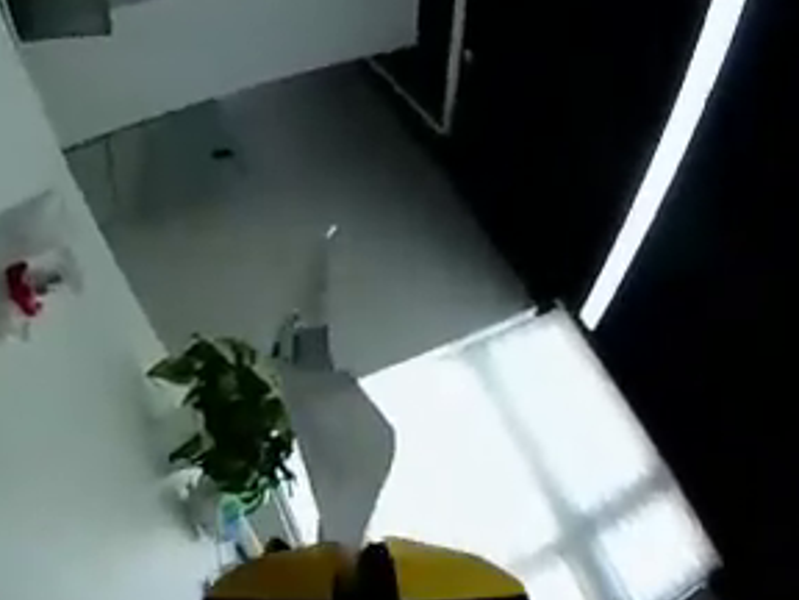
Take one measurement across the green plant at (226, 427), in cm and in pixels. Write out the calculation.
Real span ≈ 40.2 cm
Opposite edges: (204, 340), (248, 510)
Apparent span = √((248 - 204)² + (510 - 340)²) = 176 px
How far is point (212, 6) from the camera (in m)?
2.66
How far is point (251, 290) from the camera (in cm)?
309.4
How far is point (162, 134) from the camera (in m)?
3.71
